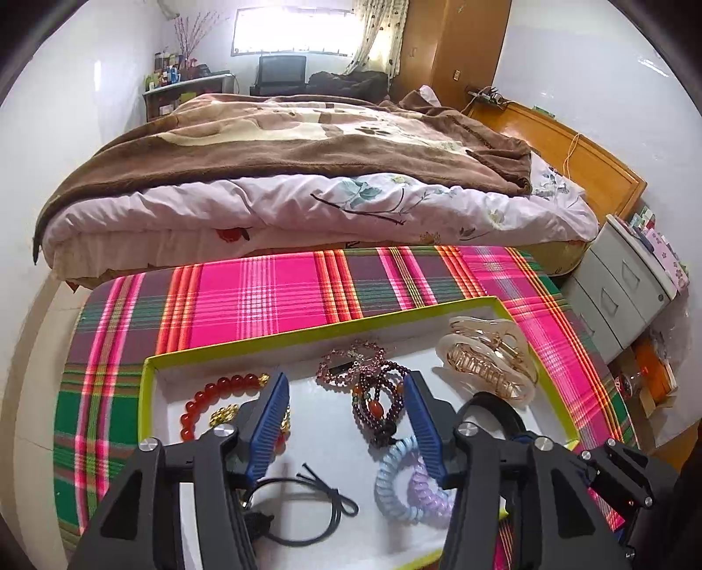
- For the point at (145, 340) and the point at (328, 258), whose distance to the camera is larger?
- The point at (328, 258).
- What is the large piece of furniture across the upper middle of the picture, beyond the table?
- A bed
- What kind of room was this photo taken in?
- It was taken in a bedroom.
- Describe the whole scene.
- A two-fingered gripper is held over a shallow white box with a green rim that contains beaded jewellery, hair ties and a hair claw clip. The box sits on a plaid cloth, and behind it is a bedroom with a bed, a white drawer unit and a bright window.
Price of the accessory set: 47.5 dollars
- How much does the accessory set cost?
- The accessory set costs 47.5 dollars.
